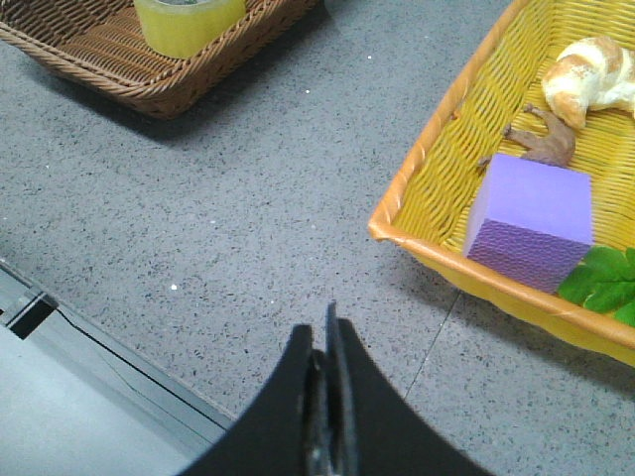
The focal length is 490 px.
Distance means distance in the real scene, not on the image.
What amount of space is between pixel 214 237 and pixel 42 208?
148 millimetres

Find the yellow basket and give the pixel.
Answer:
[438,244]

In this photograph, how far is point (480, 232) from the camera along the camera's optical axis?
0.294 meters

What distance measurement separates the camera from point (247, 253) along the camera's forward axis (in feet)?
1.212

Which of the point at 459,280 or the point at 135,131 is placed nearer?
the point at 459,280

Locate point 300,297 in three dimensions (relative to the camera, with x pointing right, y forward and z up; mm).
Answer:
(-10, 345, -51)

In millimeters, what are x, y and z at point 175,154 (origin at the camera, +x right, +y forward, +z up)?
(-124, 437, 64)

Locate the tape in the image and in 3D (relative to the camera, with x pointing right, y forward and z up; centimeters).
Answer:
(189, 21), at (-11.8, 46.2, 19.3)

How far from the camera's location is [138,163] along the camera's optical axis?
1.415 feet

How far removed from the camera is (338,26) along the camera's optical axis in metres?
0.555

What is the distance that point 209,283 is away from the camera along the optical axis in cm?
35.5

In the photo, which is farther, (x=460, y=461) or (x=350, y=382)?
(x=350, y=382)

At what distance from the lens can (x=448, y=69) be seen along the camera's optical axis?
502 millimetres

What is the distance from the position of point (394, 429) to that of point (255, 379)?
254mm

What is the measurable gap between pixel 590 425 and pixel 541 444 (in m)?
0.033

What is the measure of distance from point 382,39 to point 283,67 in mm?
119

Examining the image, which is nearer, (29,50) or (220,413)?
(220,413)

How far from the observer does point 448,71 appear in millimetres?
500

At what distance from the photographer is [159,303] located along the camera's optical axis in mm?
345
